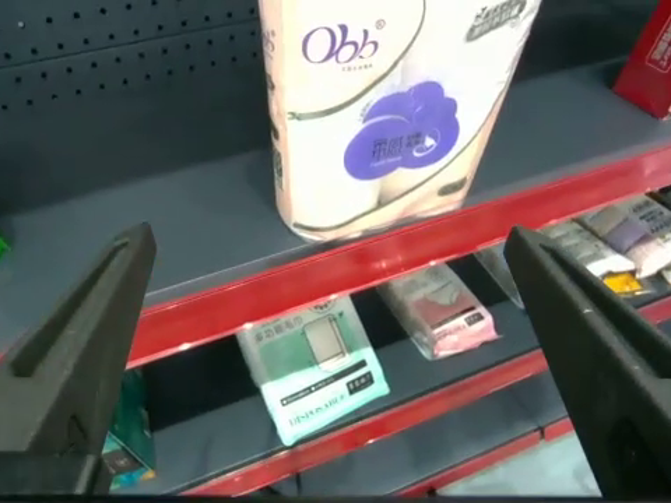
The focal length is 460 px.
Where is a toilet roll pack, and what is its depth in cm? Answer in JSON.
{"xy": [390, 69], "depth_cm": 24.9}
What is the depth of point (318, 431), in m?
0.64
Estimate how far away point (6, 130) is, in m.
0.45
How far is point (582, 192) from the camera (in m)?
0.40
